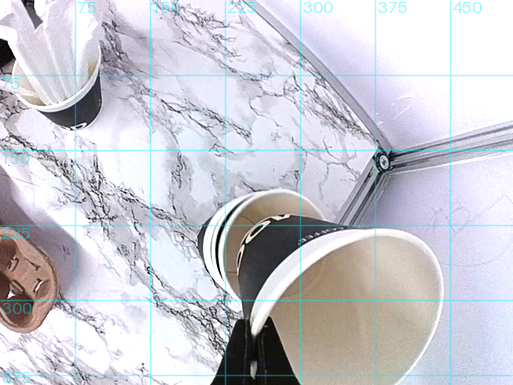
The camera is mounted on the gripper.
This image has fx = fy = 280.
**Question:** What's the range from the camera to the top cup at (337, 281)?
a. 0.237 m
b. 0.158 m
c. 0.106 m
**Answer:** b

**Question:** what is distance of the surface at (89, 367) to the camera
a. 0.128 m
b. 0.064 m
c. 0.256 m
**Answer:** c

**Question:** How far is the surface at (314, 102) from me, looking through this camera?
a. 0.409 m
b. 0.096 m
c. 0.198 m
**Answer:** a

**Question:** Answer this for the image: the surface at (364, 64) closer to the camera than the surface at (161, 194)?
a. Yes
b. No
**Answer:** b

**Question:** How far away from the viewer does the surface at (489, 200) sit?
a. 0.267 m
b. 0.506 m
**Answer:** a

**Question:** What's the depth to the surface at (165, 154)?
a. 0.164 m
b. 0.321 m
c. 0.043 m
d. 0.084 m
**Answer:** b

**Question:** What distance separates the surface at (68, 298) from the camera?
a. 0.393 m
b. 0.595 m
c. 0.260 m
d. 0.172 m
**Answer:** c

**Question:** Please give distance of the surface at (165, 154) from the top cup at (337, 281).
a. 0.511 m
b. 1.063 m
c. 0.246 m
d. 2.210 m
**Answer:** c

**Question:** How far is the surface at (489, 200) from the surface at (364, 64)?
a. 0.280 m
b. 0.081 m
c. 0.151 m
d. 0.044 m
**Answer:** a

